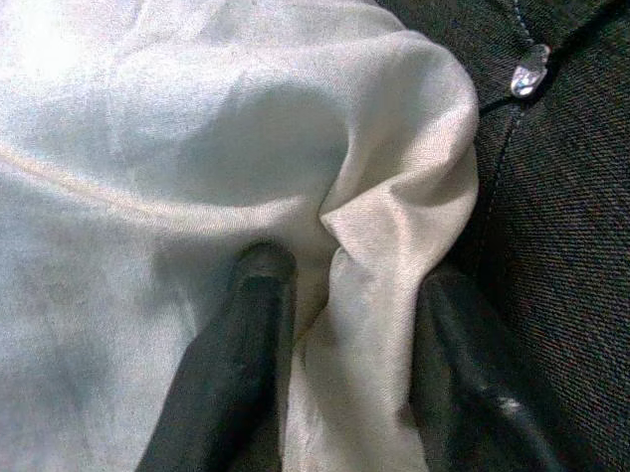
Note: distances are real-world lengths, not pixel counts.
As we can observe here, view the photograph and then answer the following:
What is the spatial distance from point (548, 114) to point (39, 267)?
12.0 centimetres

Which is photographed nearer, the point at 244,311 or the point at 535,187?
the point at 244,311

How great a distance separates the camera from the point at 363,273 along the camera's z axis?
0.085 metres

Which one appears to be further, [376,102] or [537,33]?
[537,33]

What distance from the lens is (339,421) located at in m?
0.088

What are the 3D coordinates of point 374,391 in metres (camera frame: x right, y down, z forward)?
(0.012, 0.030, 0.080)

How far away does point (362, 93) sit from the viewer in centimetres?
7.8

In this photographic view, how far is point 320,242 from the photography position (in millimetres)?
95

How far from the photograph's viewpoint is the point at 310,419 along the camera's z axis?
0.310 feet

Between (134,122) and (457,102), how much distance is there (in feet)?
0.212

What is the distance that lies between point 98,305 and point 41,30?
0.061 meters

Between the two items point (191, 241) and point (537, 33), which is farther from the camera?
point (537, 33)

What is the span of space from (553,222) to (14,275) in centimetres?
11.7

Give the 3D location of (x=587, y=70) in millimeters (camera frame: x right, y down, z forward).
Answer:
(61, -37, 91)

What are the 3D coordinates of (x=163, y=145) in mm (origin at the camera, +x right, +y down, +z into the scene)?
(-30, -18, 79)

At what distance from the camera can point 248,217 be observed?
87 millimetres

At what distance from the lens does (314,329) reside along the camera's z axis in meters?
0.096

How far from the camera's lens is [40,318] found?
0.085 meters

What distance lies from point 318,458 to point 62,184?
8.1 centimetres

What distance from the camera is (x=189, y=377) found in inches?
2.41
